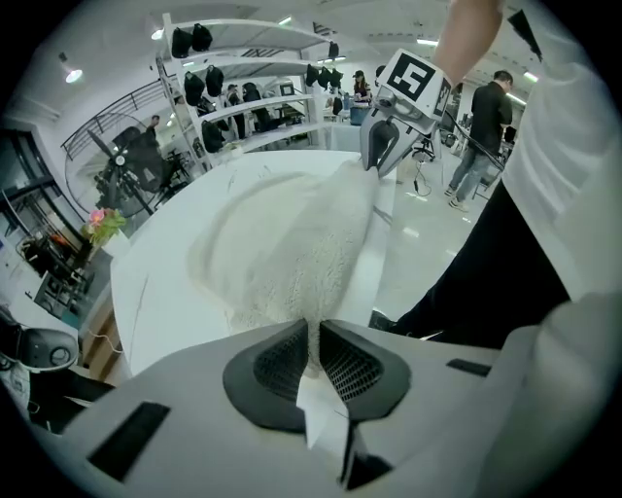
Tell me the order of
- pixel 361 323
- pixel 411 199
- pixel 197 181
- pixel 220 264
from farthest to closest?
1. pixel 411 199
2. pixel 197 181
3. pixel 220 264
4. pixel 361 323

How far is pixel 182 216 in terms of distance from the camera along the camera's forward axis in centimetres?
30.1

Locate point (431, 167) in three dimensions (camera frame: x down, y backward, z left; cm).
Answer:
(-145.2, -200.1, -213.5)

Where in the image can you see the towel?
(282,252)

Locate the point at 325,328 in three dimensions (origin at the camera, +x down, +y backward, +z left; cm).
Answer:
(5.8, -9.9, -1.0)

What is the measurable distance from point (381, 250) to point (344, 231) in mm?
58

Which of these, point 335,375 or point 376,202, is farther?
point 376,202

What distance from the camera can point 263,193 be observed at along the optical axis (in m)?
0.30

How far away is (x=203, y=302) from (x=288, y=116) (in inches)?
125.91

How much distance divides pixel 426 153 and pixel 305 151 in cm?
320.1

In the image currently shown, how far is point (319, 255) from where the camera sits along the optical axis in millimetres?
140

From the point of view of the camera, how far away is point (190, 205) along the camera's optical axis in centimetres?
33.2

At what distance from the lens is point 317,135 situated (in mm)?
2244

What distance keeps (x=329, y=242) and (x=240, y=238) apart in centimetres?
14.6

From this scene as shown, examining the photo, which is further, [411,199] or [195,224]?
[411,199]

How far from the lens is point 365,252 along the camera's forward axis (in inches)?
6.86

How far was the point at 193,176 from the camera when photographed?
1.77 m

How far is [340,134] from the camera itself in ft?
4.40
